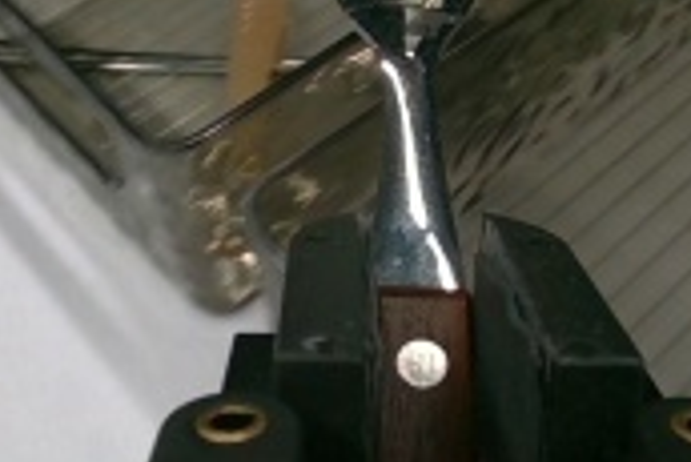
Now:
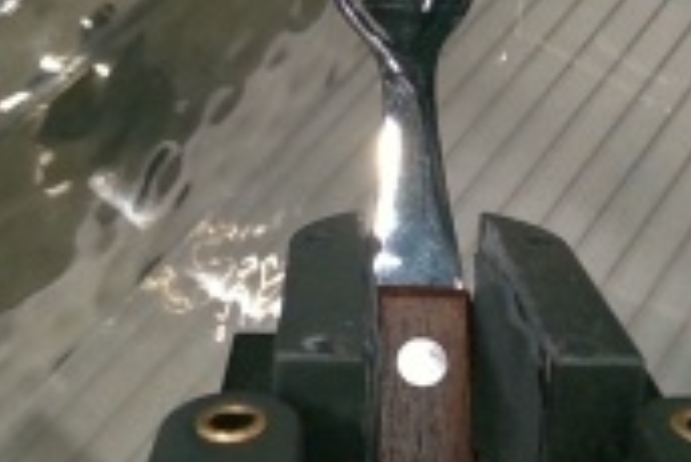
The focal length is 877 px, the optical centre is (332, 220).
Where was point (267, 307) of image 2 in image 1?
hidden
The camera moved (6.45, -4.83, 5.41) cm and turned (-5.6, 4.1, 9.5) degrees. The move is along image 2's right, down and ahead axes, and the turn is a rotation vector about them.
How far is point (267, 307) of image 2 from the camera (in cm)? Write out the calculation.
In image 1: hidden, so can't triangulate
Depth by eye ≈ 20.9 cm
